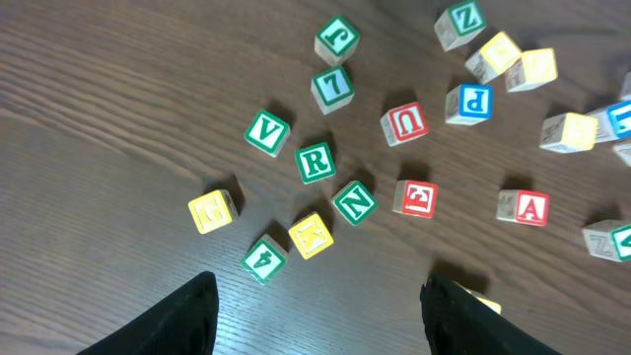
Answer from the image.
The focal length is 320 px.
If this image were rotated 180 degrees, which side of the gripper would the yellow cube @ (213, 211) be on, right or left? right
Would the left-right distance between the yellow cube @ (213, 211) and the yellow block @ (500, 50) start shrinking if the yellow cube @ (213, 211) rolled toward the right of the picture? yes
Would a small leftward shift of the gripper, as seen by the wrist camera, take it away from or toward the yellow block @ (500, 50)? away from
